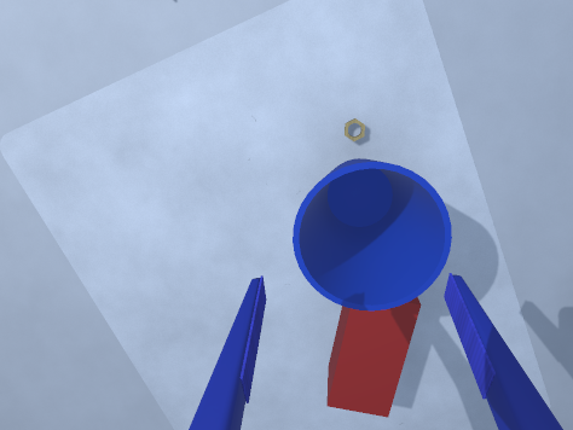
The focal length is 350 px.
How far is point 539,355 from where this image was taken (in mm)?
259

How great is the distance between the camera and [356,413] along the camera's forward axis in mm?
296

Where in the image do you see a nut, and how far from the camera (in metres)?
(358,137), 0.223 metres

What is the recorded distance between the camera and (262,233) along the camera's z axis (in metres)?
0.260

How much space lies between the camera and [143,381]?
313 millimetres

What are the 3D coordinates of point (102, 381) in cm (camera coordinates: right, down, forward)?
(-14.8, 13.4, 31.8)

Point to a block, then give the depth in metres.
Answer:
[370,358], 0.233 metres

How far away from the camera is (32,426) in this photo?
342 mm

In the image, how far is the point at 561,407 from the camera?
0.885 ft

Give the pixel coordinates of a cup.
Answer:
(371, 236)

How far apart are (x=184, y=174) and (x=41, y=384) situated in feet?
0.735

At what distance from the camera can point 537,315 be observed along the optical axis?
0.250 metres

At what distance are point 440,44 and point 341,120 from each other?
7.7 cm

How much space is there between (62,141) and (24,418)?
247 mm

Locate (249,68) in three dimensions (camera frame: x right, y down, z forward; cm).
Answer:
(-2.3, -9.5, 22.7)

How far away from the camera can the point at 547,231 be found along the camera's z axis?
0.756 feet
